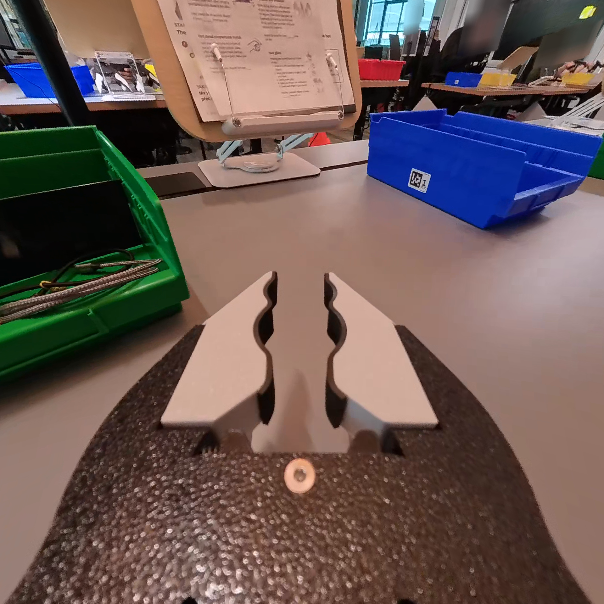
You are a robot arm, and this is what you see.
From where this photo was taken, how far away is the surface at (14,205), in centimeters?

about 22.2 cm

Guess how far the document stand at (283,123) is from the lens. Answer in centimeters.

about 38.2 cm

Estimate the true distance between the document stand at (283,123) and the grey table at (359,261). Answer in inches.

about 9.9 in

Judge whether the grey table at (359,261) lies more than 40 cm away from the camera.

no

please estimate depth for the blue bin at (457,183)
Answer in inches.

about 14.8 in

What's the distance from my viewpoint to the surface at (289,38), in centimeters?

about 38.2 cm

